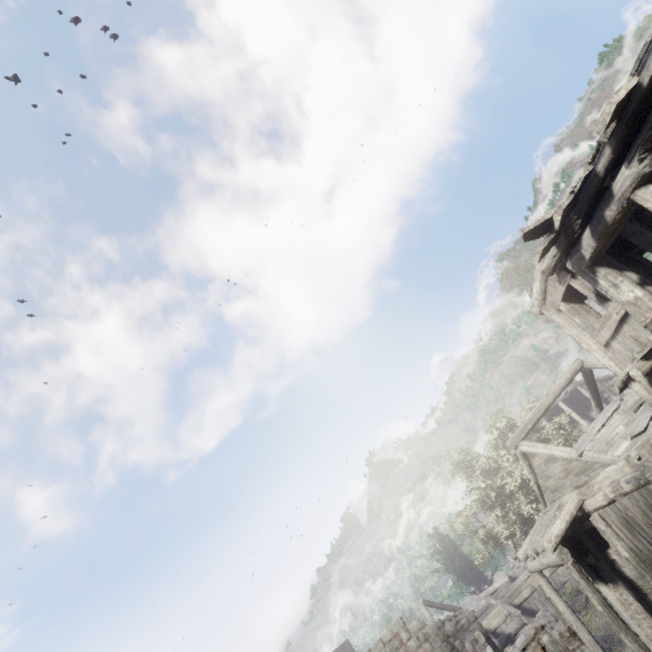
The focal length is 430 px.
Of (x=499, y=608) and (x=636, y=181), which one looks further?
(x=499, y=608)

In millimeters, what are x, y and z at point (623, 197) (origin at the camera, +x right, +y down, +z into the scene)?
(5167, -2253, 7157)

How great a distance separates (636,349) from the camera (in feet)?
30.0

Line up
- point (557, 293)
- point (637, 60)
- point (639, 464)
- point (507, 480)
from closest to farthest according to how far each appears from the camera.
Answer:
point (637, 60), point (557, 293), point (639, 464), point (507, 480)

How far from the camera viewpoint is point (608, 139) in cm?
657

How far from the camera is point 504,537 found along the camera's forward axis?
92.8ft

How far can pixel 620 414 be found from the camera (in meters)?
14.5

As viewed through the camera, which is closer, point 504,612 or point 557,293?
point 557,293

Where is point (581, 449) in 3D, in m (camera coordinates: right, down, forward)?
(8.67, 4.12, 14.35)

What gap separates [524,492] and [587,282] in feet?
70.9

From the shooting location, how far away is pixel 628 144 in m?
7.41

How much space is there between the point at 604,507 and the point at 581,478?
3.51ft

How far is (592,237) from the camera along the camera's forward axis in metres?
8.14

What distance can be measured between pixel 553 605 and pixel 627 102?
101ft

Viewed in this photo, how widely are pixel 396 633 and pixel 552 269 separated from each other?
17.0 metres

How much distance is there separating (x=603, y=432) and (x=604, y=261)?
822 centimetres

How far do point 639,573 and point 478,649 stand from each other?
652 cm

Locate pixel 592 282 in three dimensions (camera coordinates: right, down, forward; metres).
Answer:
(5.63, -0.94, 8.80)

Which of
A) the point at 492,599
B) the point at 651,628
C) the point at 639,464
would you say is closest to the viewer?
the point at 639,464

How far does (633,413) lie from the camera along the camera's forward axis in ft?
45.5

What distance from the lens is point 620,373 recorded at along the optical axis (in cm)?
984

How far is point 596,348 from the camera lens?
10.1m

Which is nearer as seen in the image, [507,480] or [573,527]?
[573,527]
